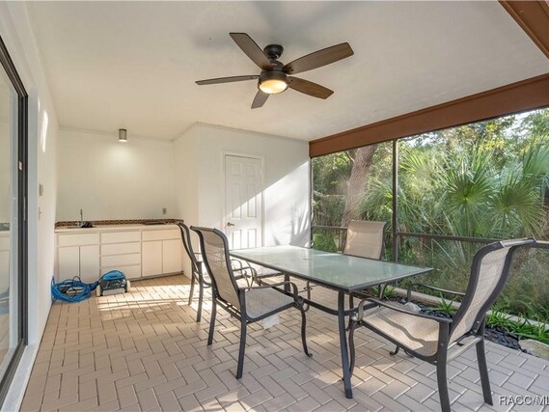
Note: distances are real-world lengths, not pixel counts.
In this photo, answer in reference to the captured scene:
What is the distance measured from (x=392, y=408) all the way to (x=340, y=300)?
67 centimetres

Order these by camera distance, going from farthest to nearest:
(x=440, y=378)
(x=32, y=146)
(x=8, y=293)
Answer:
(x=32, y=146) → (x=8, y=293) → (x=440, y=378)

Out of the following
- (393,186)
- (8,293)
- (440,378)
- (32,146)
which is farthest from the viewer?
(393,186)

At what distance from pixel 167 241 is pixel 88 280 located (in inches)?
48.0

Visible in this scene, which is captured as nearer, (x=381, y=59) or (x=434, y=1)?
(x=434, y=1)

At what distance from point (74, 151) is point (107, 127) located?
0.67 meters

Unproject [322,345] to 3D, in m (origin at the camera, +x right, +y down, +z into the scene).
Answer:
(0.42, 1.22, 2.50)

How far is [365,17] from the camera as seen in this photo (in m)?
1.88

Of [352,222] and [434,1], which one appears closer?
[434,1]

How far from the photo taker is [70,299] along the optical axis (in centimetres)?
334

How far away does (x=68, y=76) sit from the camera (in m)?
2.59

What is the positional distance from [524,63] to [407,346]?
2538 mm

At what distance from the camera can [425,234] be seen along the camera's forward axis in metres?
3.72

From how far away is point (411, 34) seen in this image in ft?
6.78

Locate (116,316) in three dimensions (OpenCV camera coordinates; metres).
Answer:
(-1.72, 1.20, 3.00)

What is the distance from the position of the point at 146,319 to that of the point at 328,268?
202 cm

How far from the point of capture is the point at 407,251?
4.00m

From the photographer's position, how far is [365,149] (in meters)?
4.87

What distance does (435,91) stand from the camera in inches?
120

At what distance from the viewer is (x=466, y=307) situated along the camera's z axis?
147 cm

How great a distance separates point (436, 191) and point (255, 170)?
263cm

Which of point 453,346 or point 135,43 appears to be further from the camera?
point 135,43

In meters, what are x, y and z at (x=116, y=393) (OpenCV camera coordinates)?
(-1.03, 1.21, 1.79)
